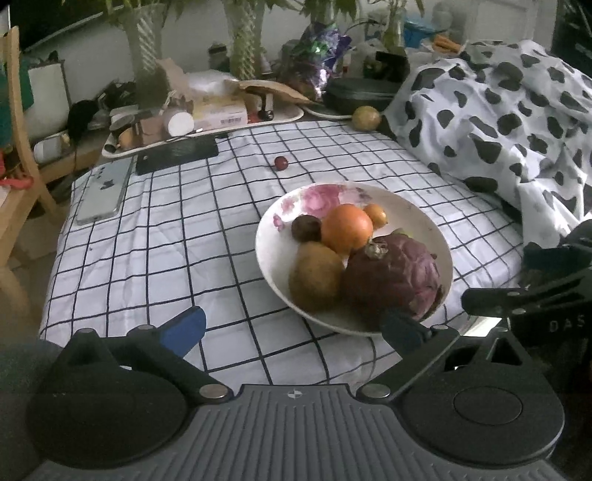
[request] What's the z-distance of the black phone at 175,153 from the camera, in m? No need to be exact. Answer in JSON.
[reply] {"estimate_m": 0.38}
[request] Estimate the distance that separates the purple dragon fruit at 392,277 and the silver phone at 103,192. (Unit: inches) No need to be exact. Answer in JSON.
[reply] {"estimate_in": 15}
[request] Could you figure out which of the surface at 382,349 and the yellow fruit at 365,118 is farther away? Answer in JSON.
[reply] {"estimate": "yellow fruit at 365,118"}
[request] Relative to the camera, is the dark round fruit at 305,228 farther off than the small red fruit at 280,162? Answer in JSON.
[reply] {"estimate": false}
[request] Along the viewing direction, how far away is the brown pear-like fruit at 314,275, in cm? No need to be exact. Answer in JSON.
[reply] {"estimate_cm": 20}
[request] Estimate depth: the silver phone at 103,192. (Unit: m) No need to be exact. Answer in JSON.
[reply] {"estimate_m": 0.32}
